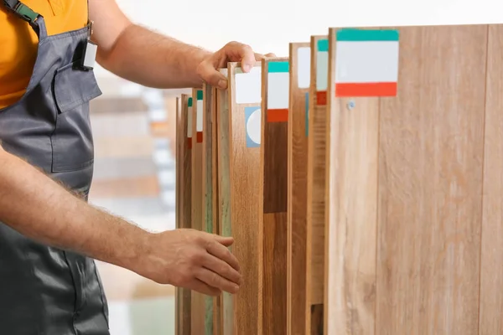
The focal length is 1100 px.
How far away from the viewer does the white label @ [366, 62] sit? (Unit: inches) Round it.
I'd estimate 65 in.
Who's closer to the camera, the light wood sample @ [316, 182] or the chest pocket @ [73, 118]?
It looks like the light wood sample is nearer.
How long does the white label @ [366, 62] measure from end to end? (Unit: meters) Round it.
That's around 0.09 m.
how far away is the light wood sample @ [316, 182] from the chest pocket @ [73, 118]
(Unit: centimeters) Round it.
Approximately 82 cm.
